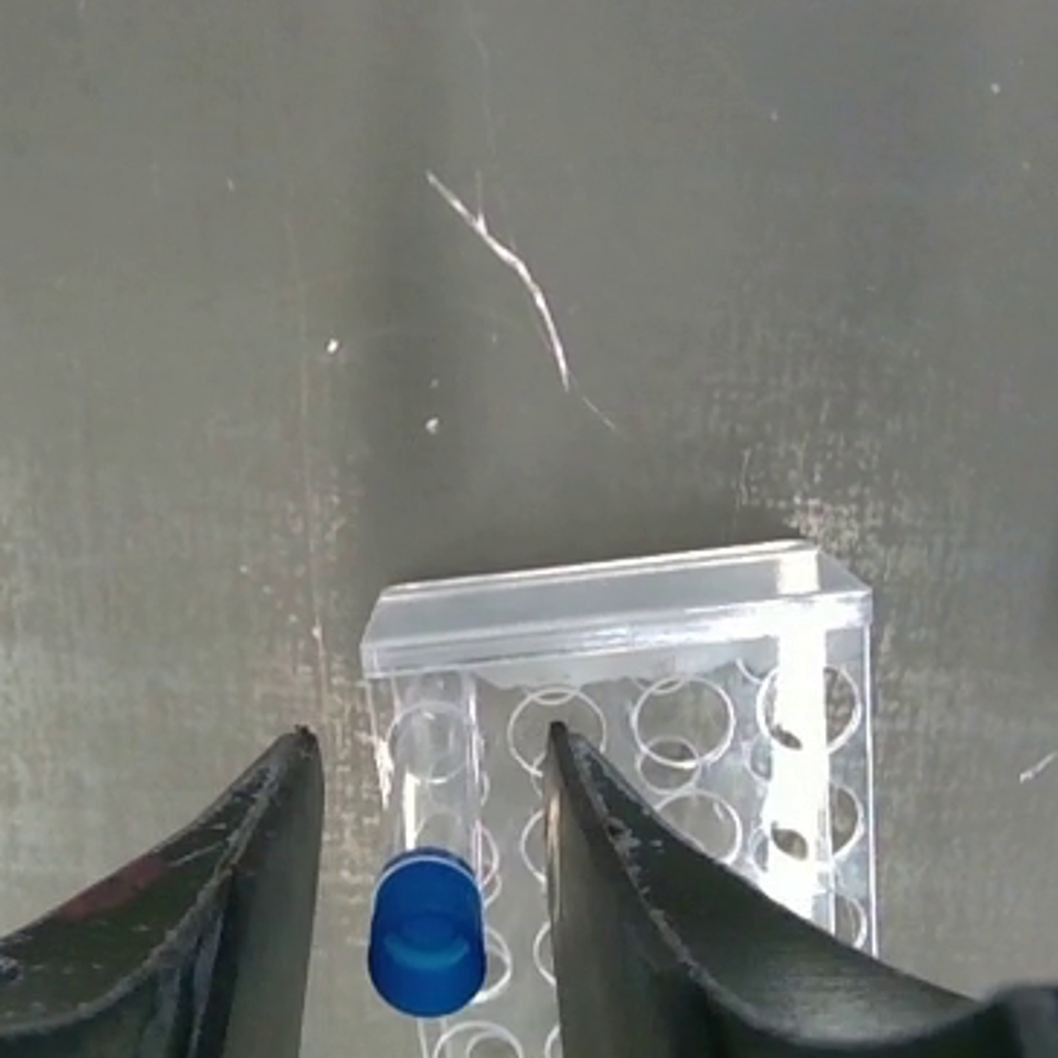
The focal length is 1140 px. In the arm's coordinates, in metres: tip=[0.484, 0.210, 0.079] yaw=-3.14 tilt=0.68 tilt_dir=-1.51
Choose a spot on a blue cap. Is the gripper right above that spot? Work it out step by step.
Blue cap: pixel (427, 960)
Where the gripper would land: (452, 668)
Offset right in the image ≈ 0.001 m
Offset up in the image ≈ -0.012 m
Image right, in the arm's axes = (cos(yaw), sin(yaw)) = (cos(-3.14), sin(-3.14)) = (-1.000, -0.002)
Image up, in the arm's axes = (-sin(yaw), cos(yaw)) = (0.002, -1.000)
Move = offset right * image right + offset up * image up = 0.001 * (-1.000, -0.002) + (-0.012) * (0.002, -1.000) = (-0.001, 0.012) m
Goal = tip + move = (0.484, 0.210) + (-0.001, 0.012) = (0.483, 0.222) m
Distance to move = sqrt((-0.001)^2 + 0.012^2) = 0.012 m
Lined up (within 0.02 m)? 0.012 < 0.02, so yes
